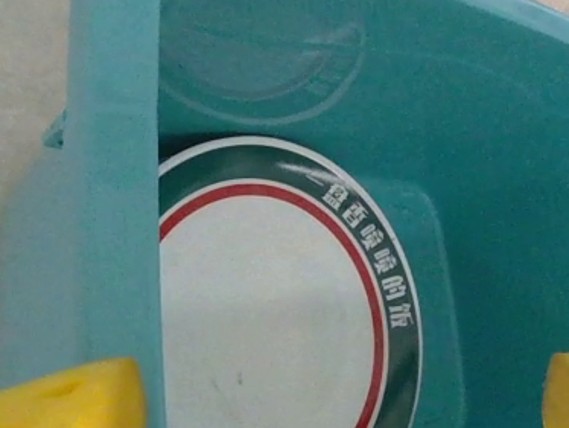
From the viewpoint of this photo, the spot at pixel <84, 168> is 0.107m away.
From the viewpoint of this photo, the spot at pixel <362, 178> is 0.381m away.
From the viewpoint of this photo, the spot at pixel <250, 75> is 0.218m away.
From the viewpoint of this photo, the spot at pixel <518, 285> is 0.385m away.
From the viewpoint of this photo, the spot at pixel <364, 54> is 0.214m away.
